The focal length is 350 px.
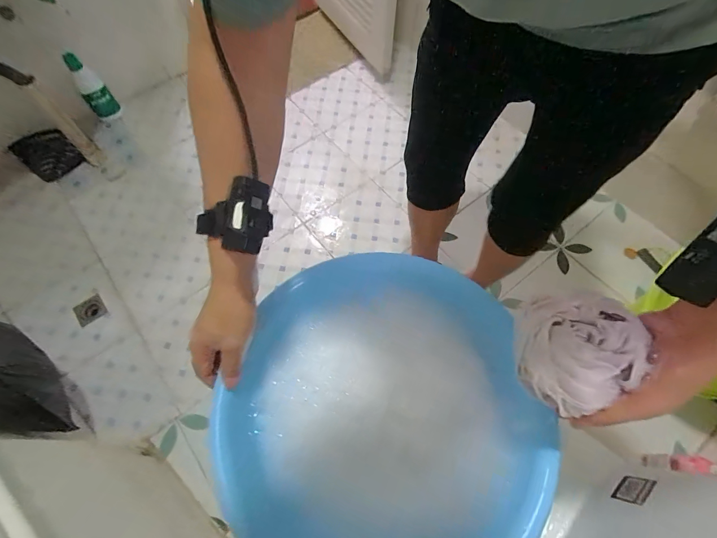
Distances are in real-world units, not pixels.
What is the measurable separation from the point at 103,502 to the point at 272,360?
0.540 m

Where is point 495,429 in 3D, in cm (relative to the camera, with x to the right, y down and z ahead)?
(16.0, 18.7, 41.0)

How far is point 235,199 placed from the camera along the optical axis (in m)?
0.317

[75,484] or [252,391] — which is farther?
[75,484]

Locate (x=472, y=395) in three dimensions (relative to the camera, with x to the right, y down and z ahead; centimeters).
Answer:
(14.3, 15.8, 44.0)

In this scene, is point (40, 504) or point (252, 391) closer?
point (252, 391)

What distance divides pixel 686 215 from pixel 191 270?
1.589 m

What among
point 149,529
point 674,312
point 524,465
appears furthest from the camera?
point 149,529

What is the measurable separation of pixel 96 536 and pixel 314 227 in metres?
0.922

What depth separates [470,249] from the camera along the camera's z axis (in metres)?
1.163

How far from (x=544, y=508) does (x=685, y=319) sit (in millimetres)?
222

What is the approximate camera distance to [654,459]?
2.731 feet

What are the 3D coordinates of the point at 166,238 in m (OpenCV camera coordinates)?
(-0.654, -0.105, 1.199)

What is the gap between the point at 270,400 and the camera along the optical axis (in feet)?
1.505

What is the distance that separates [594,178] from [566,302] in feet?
1.086

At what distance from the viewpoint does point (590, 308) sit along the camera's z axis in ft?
1.049

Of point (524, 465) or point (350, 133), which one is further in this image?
point (350, 133)

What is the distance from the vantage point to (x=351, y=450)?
43.9cm

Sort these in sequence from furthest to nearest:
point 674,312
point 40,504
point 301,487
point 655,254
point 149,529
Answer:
point 655,254
point 149,529
point 40,504
point 301,487
point 674,312

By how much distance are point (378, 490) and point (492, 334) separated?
23.3 cm

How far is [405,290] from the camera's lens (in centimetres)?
50.9

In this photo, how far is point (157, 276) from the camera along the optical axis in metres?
1.115

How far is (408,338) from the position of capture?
19.46 inches
